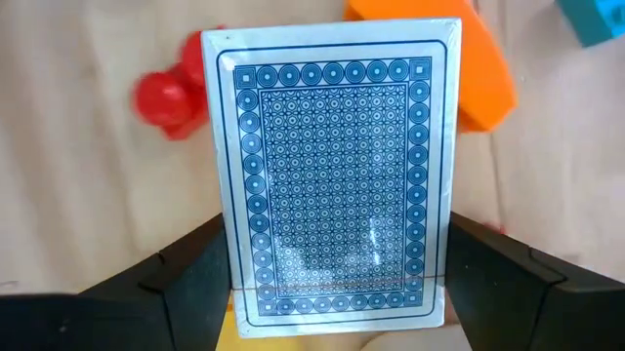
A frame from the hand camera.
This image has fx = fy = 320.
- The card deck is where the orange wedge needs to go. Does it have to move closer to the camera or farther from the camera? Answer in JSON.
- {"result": "closer"}
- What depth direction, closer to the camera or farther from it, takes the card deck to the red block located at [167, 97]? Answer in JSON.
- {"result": "farther"}
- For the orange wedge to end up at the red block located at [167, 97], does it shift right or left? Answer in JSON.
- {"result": "left"}
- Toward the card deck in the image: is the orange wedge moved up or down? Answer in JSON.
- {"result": "down"}
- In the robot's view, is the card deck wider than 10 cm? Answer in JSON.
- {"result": false}
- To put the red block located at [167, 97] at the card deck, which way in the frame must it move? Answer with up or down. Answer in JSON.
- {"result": "down"}
